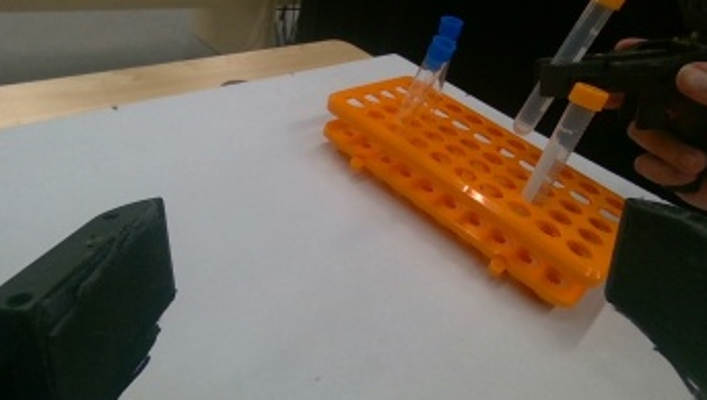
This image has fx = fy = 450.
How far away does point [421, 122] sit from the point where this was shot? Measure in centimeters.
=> about 37.7 cm
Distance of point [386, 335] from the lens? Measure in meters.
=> about 0.260 m
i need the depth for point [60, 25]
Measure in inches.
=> about 76.0 in
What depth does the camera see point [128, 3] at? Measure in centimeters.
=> about 144.5 cm
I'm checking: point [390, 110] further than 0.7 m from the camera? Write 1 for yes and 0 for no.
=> 0
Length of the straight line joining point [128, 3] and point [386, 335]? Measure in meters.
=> about 1.580 m
